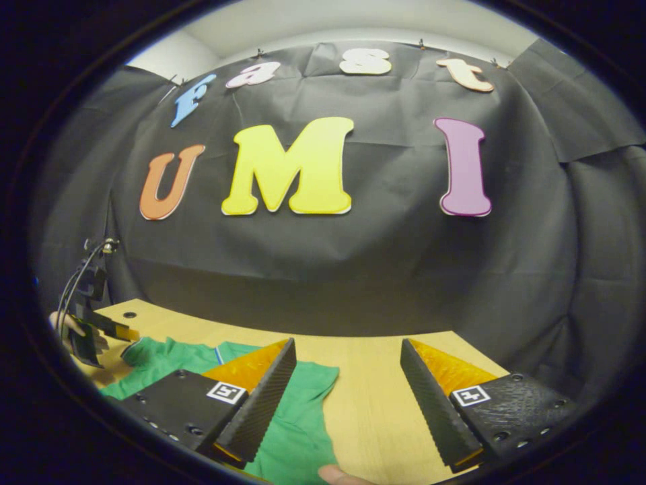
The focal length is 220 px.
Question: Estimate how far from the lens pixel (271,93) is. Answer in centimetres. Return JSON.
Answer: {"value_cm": 58.0}

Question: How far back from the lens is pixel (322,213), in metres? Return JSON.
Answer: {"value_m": 0.501}

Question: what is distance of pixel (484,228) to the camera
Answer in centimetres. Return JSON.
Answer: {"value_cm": 42.9}

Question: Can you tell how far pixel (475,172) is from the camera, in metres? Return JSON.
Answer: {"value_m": 0.419}

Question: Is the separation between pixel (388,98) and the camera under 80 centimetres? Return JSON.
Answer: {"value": true}

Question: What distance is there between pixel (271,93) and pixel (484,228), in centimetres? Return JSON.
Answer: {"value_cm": 83.0}

